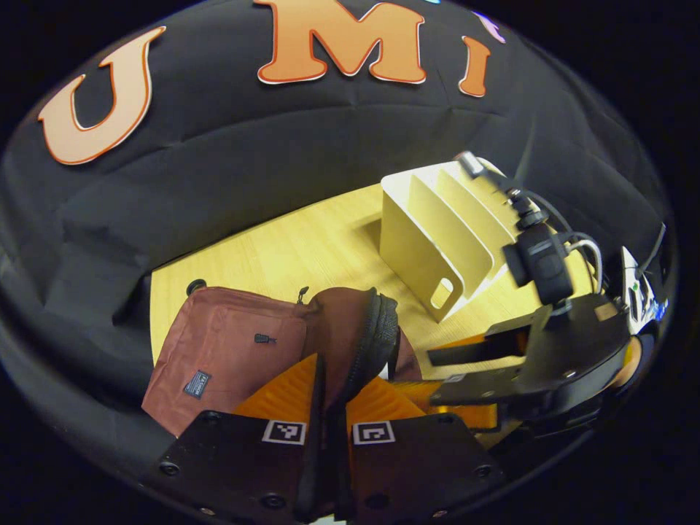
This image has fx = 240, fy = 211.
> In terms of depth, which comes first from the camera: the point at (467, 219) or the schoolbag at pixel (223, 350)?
The schoolbag at pixel (223, 350).
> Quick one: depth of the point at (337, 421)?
Roughly 7.3 cm.
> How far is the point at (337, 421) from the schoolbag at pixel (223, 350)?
Roughly 30.9 cm.
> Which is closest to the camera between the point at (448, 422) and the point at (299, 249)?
The point at (448, 422).
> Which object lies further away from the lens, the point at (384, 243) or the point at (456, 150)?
The point at (456, 150).
